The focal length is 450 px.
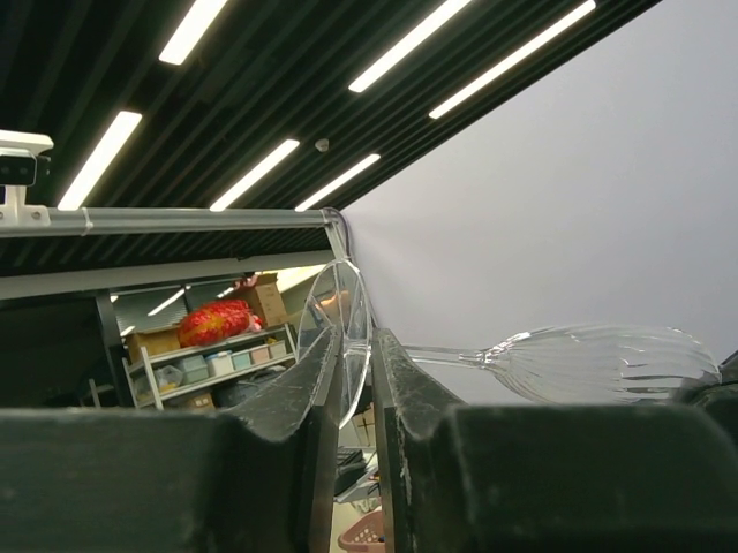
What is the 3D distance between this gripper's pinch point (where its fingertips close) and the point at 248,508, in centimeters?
10.4

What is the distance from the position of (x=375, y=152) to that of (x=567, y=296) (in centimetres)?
301.2

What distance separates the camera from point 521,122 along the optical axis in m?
0.760

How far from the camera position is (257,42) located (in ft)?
6.697

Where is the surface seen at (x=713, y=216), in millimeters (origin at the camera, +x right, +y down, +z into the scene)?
(478, -90, 611)

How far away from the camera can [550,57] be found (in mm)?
3100

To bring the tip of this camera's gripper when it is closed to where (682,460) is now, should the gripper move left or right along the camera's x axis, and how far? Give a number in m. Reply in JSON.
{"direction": "right", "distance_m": 0.025}

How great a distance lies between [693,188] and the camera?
0.621 meters

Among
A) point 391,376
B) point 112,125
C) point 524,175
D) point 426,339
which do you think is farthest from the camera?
point 112,125

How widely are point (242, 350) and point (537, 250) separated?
347.2 centimetres

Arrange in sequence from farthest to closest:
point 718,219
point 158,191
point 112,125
point 158,191, point 112,125, point 718,219

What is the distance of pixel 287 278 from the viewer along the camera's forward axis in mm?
4306

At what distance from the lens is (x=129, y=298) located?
3831 mm

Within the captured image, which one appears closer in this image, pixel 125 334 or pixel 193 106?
pixel 193 106

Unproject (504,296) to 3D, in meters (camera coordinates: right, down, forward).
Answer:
(0.255, 0.027, 0.817)

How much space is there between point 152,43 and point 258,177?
1417mm

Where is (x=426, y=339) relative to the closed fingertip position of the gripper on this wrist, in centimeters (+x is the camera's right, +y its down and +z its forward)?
(13.2, 10.1, 78.6)

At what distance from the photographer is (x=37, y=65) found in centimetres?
179.3

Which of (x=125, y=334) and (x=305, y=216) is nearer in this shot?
(x=305, y=216)

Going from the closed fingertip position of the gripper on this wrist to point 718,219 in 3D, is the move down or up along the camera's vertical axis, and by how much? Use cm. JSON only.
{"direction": "up", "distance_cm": 10.2}

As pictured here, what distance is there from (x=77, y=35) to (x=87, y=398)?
8.806 feet

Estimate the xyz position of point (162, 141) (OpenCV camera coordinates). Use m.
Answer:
(-1.077, -0.754, 2.411)

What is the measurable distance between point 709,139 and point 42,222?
892mm

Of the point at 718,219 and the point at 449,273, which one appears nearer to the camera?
the point at 718,219

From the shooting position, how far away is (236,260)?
13.913 ft

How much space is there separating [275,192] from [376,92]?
1.238 meters

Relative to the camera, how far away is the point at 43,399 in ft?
10.762
